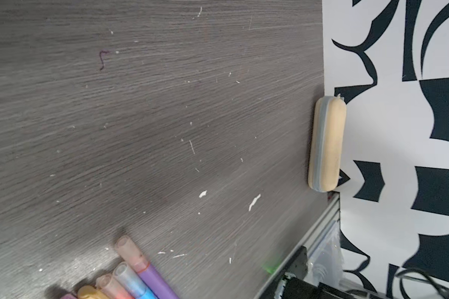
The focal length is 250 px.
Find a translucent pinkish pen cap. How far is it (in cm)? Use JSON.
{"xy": [127, 249], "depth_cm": 23.8}
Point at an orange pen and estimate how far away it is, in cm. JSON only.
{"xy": [112, 288], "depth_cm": 22.5}
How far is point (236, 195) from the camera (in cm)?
36.0
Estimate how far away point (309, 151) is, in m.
0.515
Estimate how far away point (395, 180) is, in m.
0.573
